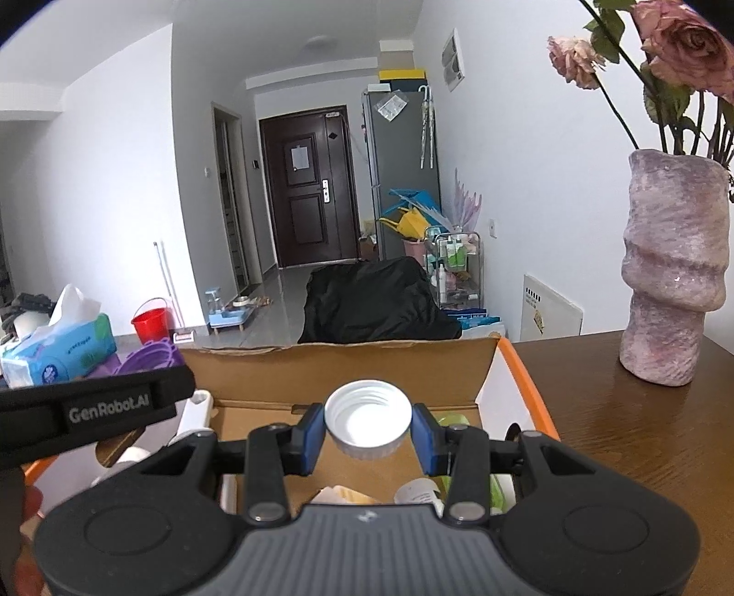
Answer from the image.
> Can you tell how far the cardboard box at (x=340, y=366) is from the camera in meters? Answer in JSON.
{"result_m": 0.30}
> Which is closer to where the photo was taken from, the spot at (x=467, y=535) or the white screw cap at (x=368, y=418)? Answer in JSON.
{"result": "spot at (x=467, y=535)"}
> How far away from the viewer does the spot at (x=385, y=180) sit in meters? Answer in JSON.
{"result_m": 2.65}
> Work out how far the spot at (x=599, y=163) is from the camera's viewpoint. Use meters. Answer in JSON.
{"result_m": 0.65}
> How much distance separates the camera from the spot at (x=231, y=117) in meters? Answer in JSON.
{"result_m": 3.10}
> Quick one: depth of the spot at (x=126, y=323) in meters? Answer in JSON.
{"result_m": 2.52}
